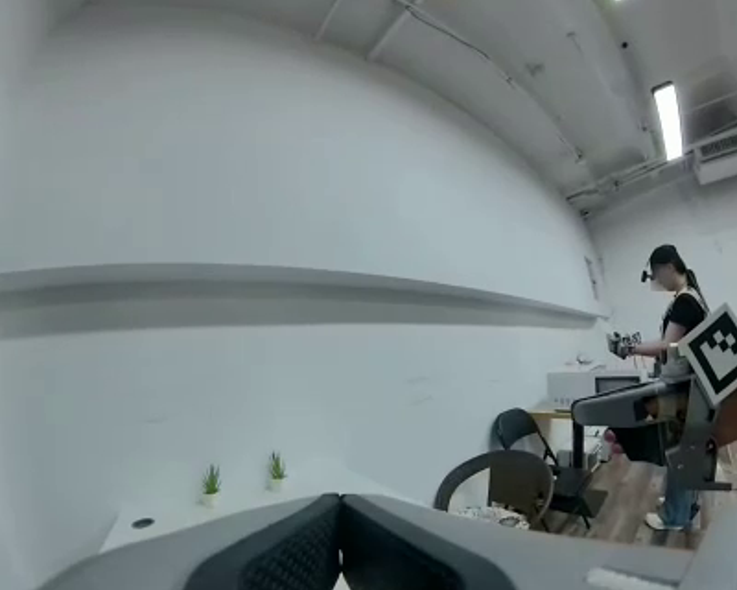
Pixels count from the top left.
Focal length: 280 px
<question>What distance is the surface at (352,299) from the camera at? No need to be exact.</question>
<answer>119 centimeters.</answer>
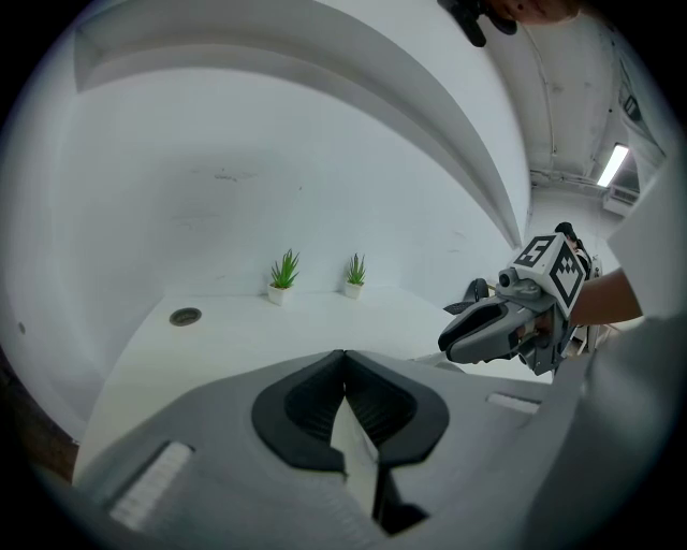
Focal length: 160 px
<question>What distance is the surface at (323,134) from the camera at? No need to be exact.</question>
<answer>35 centimeters.</answer>
